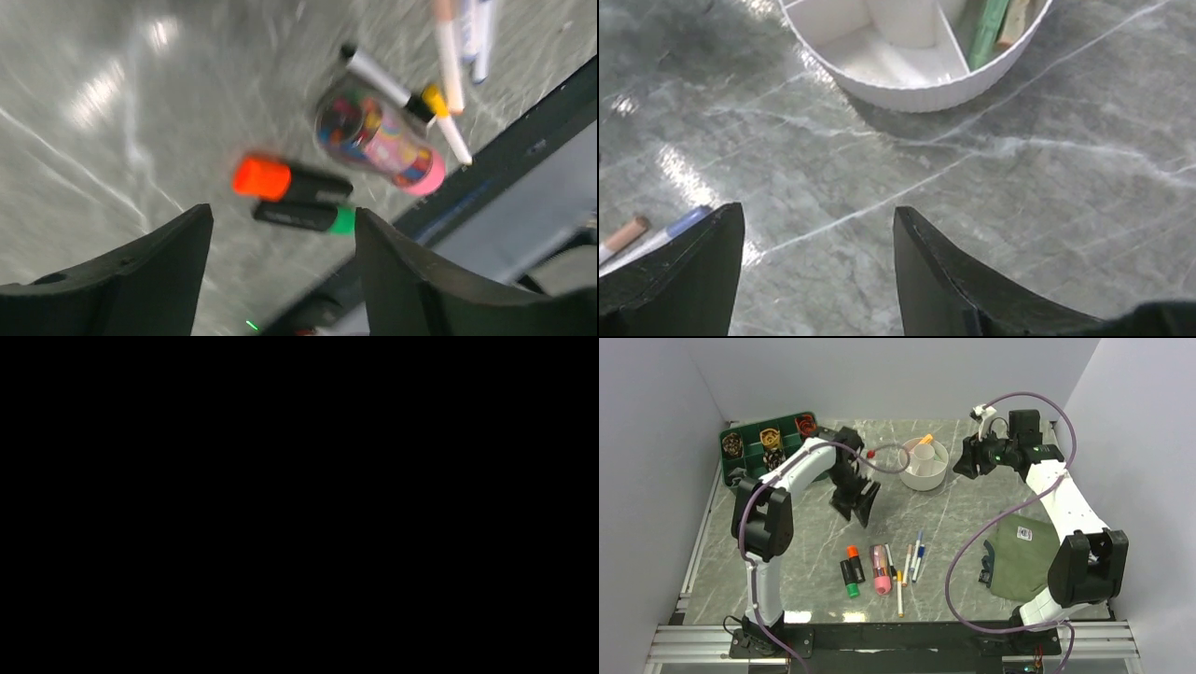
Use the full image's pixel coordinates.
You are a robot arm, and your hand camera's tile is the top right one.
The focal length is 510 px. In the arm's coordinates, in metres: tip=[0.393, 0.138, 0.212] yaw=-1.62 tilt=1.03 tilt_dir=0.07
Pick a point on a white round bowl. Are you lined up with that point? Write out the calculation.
White round bowl: pixel (929, 91)
Where the gripper would land if it went straight down: (886, 223)
Offset right in the picture ~ 0.032 m
Offset up in the picture ~ 0.066 m
Picture right, in the arm's axes = (cos(yaw), sin(yaw)) = (cos(-1.62), sin(-1.62)) = (-0.049, -0.999)
Picture up, in the arm's axes = (-sin(yaw), cos(yaw)) = (0.999, -0.049)
Move = offset right * picture right + offset up * picture up = 0.032 * (-0.049, -0.999) + 0.066 * (0.999, -0.049) = (0.064, -0.035) m
Goal = tip + move = (0.393, 0.138) + (0.064, -0.035) = (0.457, 0.103) m
Length of the move = sqrt(0.064**2 + (-0.035)**2) = 0.073 m
Lined up (within 0.02 m)? 0.073 >= 0.02, so no
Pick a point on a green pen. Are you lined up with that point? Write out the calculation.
Green pen: pixel (995, 3)
Where the gripper would land if it went straight down: (886, 223)
Offset right in the picture ~ 0.069 m
Offset up in the picture ~ 0.124 m
Picture right, in the arm's axes = (cos(yaw), sin(yaw)) = (cos(-1.62), sin(-1.62)) = (-0.049, -0.999)
Picture up, in the arm's axes = (-sin(yaw), cos(yaw)) = (0.999, -0.049)
Move = offset right * picture right + offset up * picture up = 0.069 * (-0.049, -0.999) + 0.124 * (0.999, -0.049) = (0.120, -0.075) m
Goal = tip + move = (0.393, 0.138) + (0.120, -0.075) = (0.513, 0.063) m
Length of the move = sqrt(0.120**2 + (-0.075)**2) = 0.142 m
Lined up (within 0.02 m)? 0.142 >= 0.02, so no
